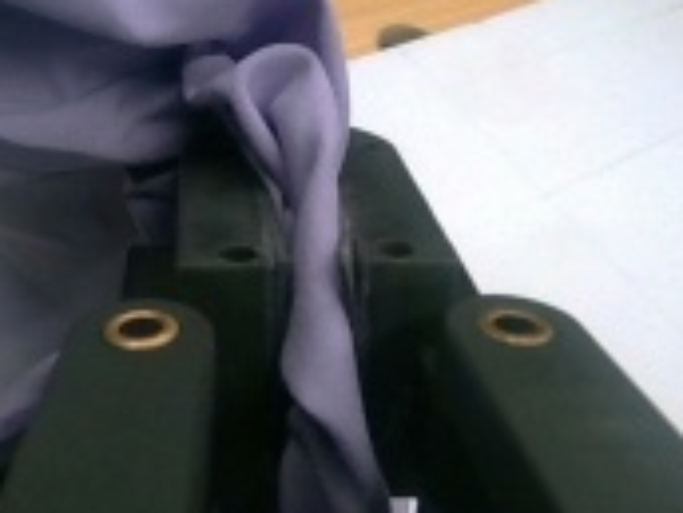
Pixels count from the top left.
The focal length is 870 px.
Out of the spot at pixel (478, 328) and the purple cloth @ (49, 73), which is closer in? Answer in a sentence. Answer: For the spot at pixel (478, 328) versus the purple cloth @ (49, 73), closer to the camera is the spot at pixel (478, 328).
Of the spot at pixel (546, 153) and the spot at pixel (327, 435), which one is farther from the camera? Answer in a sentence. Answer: From the camera's viewpoint, the farther of the spot at pixel (327, 435) and the spot at pixel (546, 153) is the spot at pixel (546, 153).
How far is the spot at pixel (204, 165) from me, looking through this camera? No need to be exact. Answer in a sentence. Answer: The scene depth at the spot at pixel (204, 165) is 10 cm.
